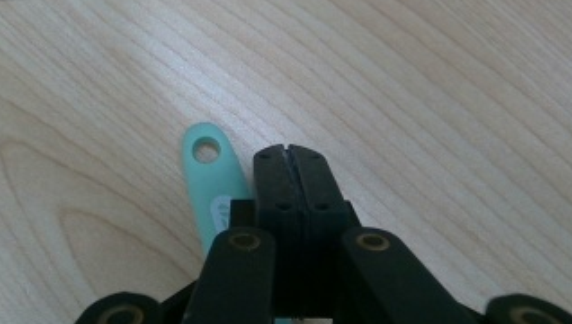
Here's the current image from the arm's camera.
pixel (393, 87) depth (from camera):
12.7 centimetres
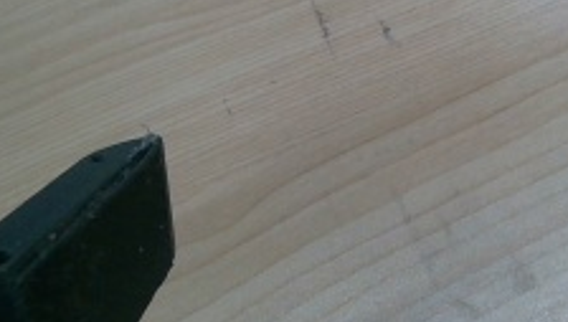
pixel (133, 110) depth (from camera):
21.2 centimetres
